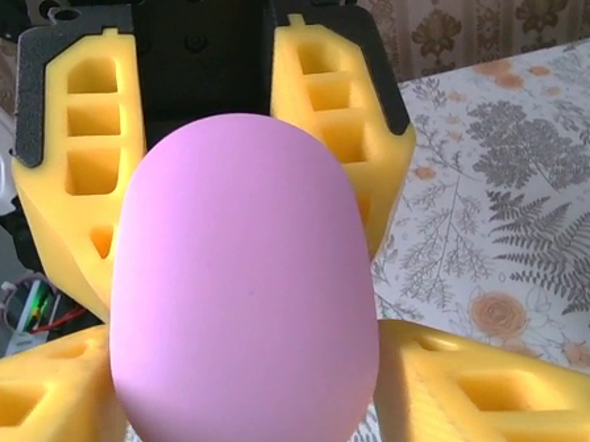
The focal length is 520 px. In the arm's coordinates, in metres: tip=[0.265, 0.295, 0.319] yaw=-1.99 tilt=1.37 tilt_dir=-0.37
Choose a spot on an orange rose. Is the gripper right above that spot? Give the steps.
Orange rose: pixel (498, 315)
Going straight down, the gripper lands at: (252, 346)
Offset right in the picture ≈ 0.131 m
Offset up in the picture ≈ 0.190 m
Picture right, in the arm's axes = (cos(yaw), sin(yaw)) = (cos(-1.99), sin(-1.99)) = (-0.407, -0.913)
Picture up, in the arm's axes = (-sin(yaw), cos(yaw)) = (0.913, -0.407)
Move = offset right × picture right + offset up × picture up = 0.131 × (-0.407, -0.913) + 0.190 × (0.913, -0.407) = (0.120, -0.197) m
New position = tip + move = (0.265, 0.295) + (0.120, -0.197) = (0.385, 0.098) m
Length of the move = √(0.120² + (-0.197)²) = 0.231 m
Lined up (within 0.02 m)? 0.231 ≥ 0.02, so no
